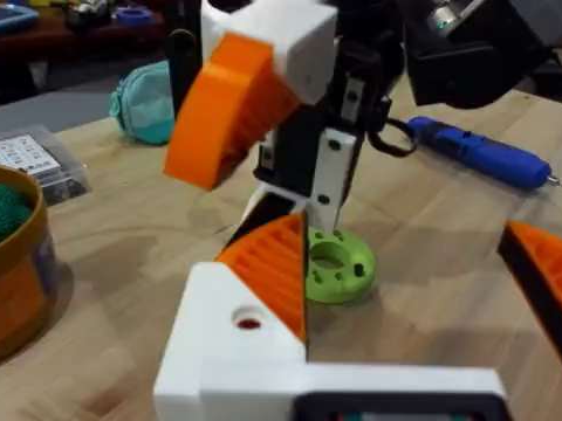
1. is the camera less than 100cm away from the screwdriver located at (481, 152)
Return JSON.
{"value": true}
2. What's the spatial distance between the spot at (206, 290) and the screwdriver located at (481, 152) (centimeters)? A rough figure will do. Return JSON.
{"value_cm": 46}
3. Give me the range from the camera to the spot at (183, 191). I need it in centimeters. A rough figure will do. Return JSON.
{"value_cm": 45}
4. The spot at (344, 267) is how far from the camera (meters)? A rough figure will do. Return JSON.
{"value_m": 0.34}
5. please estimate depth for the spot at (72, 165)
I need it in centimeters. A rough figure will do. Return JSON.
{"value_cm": 43}
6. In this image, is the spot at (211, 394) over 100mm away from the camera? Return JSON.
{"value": false}
